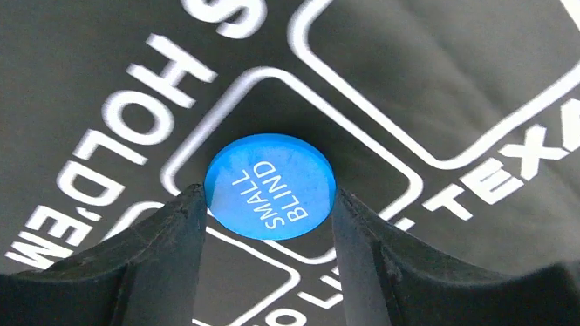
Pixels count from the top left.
Can you estimate how wide the blue button actually is?

4.7 cm

What distance separates the blue button from the camera?

13.5 cm

